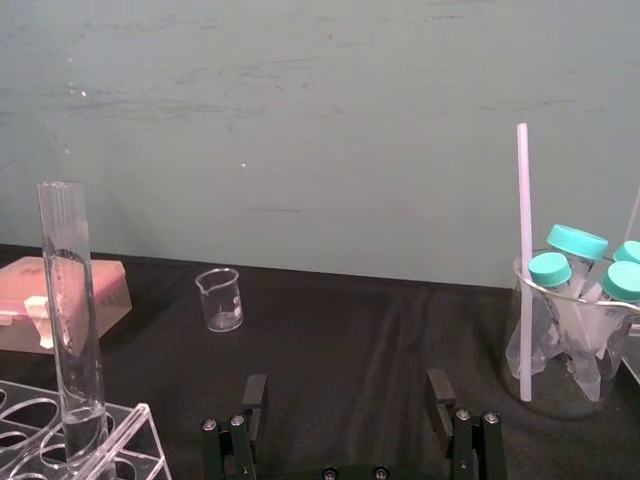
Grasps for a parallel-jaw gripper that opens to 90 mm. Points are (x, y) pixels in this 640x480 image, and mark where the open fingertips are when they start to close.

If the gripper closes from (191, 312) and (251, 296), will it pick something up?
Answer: Yes

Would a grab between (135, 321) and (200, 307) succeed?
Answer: No

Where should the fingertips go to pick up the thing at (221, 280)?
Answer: [[190, 311], [253, 298]]

